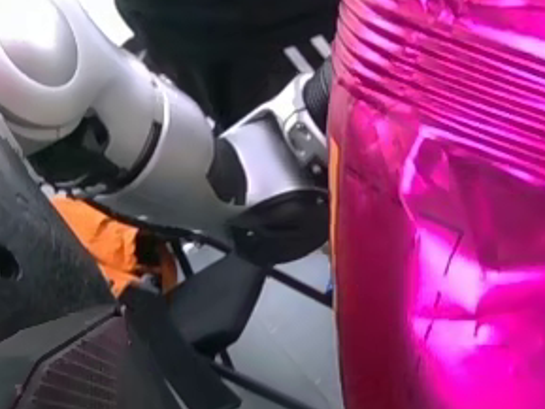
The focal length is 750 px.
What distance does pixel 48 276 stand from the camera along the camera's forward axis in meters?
0.213

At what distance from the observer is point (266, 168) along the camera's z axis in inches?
17.05

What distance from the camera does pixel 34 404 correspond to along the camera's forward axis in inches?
2.94

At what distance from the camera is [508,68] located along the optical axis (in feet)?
0.209

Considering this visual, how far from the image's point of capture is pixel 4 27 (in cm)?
27.5

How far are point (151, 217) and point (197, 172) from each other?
0.033 meters

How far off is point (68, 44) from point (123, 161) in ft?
0.190

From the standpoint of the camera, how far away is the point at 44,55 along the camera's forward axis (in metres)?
0.284

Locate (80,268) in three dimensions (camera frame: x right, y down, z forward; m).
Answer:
(-0.058, 0.020, 0.229)

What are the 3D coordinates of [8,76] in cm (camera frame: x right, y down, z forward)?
(-9.2, -4.4, 27.2)

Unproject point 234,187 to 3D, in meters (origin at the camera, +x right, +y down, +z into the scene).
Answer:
(-0.020, -0.009, 0.412)

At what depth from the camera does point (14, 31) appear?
10.90 inches

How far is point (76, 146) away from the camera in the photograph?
0.314 metres

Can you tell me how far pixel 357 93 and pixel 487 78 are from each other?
19mm

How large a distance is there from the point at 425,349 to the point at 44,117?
23.6 cm

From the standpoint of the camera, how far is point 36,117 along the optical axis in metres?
0.283
